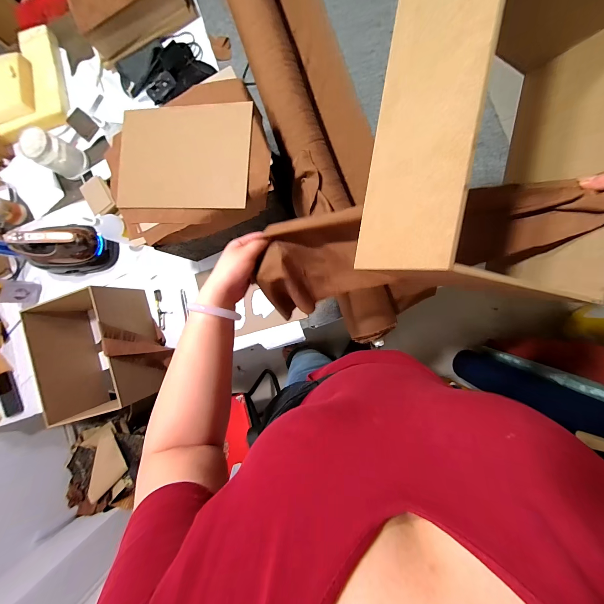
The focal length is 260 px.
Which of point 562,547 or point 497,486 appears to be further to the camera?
point 497,486

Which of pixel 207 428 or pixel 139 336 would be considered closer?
pixel 207 428

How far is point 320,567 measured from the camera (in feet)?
0.51

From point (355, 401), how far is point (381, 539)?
11.8 cm

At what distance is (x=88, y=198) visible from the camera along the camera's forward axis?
93.5 centimetres

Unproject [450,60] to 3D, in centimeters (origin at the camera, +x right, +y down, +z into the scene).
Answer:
(12.7, -20.7, 22.6)

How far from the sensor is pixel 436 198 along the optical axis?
22.2 cm

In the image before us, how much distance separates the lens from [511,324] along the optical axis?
133.8 cm

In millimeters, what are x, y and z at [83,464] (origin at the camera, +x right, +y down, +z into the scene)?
(-992, 741, 1199)

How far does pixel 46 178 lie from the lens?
3.623 ft

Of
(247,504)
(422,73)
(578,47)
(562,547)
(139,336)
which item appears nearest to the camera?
(562,547)

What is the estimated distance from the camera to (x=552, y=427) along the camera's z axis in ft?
0.65

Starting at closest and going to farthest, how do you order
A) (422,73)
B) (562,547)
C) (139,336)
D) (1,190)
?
(562,547)
(422,73)
(139,336)
(1,190)

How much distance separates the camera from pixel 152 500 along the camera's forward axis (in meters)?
0.27

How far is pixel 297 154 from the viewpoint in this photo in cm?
71.0

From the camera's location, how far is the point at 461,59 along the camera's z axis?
0.707 ft

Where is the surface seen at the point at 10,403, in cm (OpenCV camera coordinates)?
(-106.2, 37.1, 96.2)

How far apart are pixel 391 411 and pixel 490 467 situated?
8.4 cm

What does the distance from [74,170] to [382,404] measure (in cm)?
129.2

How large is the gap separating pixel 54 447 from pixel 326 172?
164.3 centimetres

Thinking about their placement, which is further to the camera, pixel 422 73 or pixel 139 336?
pixel 139 336

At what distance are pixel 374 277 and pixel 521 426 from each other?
303mm

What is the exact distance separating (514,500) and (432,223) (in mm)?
197
